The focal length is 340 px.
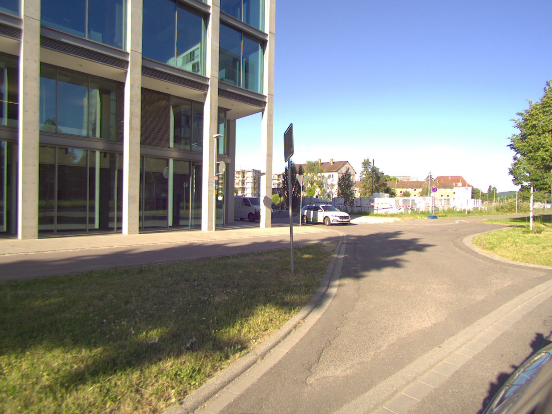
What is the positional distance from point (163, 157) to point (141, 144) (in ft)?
4.21

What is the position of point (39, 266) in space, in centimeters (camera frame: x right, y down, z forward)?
(-541, 132, 749)

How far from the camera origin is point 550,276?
7784 mm

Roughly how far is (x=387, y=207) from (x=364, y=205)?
2.33 m

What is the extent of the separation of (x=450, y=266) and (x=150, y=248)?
8.52 meters

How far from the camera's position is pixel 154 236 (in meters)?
13.5

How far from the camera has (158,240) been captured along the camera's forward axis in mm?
12563

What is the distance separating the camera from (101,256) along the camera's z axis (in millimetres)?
9051

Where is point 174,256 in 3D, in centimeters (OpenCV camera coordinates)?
(-288, 136, 957)

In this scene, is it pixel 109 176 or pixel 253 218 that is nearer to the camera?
pixel 109 176

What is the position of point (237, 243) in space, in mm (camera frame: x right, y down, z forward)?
(-1466, 1305, 12737)

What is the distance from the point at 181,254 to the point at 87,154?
7948 mm

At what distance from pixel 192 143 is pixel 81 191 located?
20.5 feet

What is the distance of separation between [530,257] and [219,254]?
28.7 ft

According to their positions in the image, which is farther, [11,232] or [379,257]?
[11,232]

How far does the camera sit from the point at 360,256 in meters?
10.2

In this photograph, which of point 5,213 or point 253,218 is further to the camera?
point 253,218

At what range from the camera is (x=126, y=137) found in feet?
46.2

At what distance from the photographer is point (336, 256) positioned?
31.5 feet

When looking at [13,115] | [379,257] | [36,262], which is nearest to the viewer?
[36,262]

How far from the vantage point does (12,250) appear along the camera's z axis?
359 inches

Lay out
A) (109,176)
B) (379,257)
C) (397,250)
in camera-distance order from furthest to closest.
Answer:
(109,176) → (397,250) → (379,257)

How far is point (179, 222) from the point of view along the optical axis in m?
22.8
